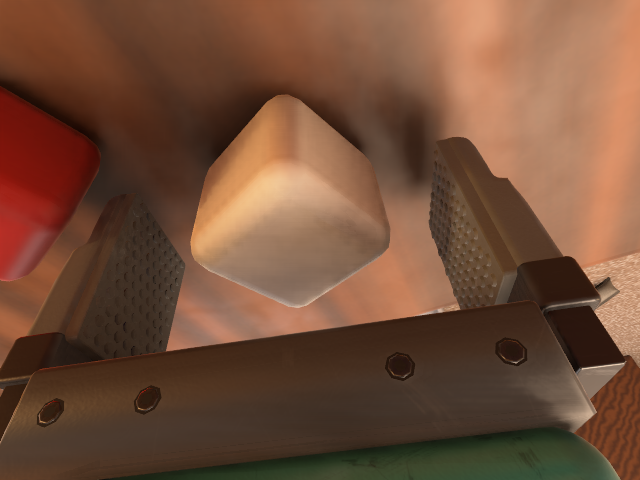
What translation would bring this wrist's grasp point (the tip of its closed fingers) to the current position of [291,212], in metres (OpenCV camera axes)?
(0.002, 0.004, -0.042)

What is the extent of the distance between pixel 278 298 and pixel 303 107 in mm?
57

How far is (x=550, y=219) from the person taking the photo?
162 millimetres

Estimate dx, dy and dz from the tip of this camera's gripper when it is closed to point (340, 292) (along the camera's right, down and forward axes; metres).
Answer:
(0.019, 0.037, 0.061)

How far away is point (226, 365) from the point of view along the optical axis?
6.6cm

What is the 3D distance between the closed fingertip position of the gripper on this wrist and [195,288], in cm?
8.0

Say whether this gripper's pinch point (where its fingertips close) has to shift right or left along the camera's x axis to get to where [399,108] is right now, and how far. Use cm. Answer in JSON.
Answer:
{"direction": "right", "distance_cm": 3.4}

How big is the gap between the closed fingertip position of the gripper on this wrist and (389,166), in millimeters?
38

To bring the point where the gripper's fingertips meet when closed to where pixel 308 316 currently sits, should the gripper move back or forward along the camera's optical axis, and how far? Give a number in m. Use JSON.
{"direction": "forward", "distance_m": 0.076}

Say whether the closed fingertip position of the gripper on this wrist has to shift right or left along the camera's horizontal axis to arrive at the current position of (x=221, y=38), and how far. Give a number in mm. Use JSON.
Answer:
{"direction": "left", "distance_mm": 18}

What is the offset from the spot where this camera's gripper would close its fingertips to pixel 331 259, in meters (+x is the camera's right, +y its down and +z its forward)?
(0.012, 0.016, -0.028)

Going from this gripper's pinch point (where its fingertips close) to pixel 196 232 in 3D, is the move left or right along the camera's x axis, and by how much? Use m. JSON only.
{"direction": "left", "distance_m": 0.025}

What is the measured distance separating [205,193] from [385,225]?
0.176ft

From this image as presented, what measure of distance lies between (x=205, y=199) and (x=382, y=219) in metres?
0.051

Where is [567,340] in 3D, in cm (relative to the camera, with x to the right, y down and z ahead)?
(4.4, 1.8, 6.7)

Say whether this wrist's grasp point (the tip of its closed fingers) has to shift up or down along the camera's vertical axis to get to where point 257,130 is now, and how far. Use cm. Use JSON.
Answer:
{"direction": "up", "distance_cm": 1.9}

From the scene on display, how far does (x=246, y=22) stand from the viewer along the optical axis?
99mm

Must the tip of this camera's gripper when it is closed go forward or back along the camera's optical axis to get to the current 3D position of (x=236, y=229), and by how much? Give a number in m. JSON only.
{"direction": "back", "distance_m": 0.038}

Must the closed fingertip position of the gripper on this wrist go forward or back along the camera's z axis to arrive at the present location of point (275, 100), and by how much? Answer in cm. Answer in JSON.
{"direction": "back", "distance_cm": 2.5}

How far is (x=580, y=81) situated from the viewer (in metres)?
0.117
